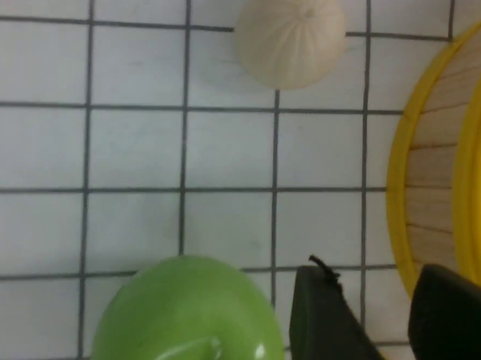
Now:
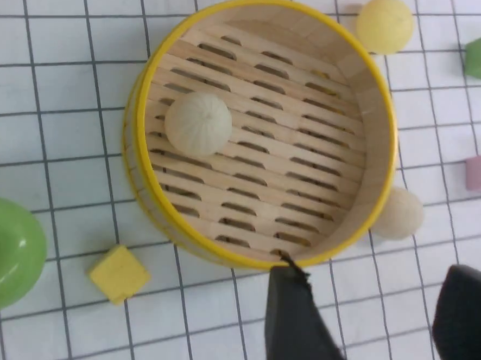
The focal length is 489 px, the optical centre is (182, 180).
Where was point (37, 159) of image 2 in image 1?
[263, 186]
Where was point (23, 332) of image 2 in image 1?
out of view
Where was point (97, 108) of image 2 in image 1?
[361, 111]
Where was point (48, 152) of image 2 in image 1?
[280, 179]
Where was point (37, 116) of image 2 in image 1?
[273, 119]
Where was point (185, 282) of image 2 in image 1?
out of view
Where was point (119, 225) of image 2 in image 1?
[367, 306]
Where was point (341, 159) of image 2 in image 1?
out of view
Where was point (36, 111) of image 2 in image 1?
[270, 112]
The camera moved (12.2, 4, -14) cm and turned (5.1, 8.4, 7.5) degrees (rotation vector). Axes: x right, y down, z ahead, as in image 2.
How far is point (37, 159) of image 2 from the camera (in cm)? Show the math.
Same point in image 1: (263, 186)
Lens distortion: small
Corrected for the turn = (263, 186) rotated by (-5.1, -8.4, -7.5) degrees = (194, 223)
Shift in x = 194 - 37 = 157 px
Pixels from centre = 194 - 182 = 12 px
Depth = (focal length * move right - pixels from centre * move ahead) / shift = (489 * 12.2 - 12 * (-14)) / 157 = (5965.8 - (-168)) / 157 = 6133.8 / 157 = 39.1 cm
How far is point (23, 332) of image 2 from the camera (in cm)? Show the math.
Same point in image 1: out of view, so can't triangulate
Depth by eye: about 37.6 cm
